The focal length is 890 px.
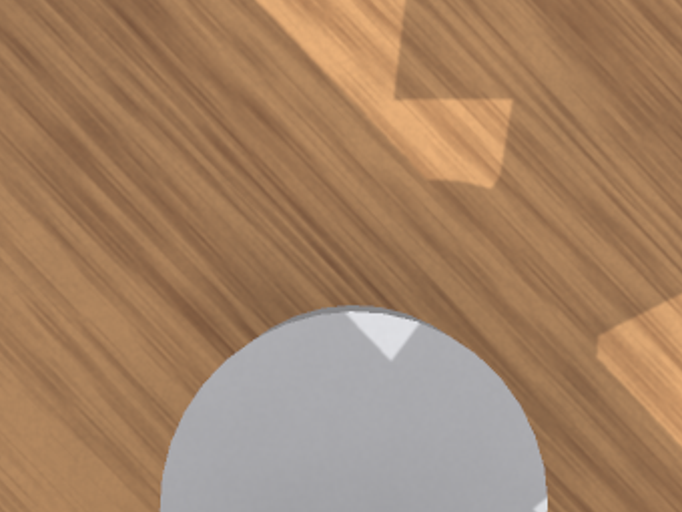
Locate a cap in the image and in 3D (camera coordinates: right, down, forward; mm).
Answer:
(354, 468), at (2, 25, 104)

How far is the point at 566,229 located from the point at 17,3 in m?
0.08

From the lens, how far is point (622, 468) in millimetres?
125

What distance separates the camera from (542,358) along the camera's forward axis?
12.5 centimetres

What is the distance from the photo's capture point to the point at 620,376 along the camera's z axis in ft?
0.41

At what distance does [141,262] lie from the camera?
0.13 metres

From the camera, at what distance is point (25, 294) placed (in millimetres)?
126

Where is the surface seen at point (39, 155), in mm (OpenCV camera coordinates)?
(-42, -14, 126)

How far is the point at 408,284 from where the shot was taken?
0.12 metres

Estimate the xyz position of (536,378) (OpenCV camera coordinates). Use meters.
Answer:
(0.028, 0.017, 0.125)

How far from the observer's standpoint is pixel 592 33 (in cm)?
12.6

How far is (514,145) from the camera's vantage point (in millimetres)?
126
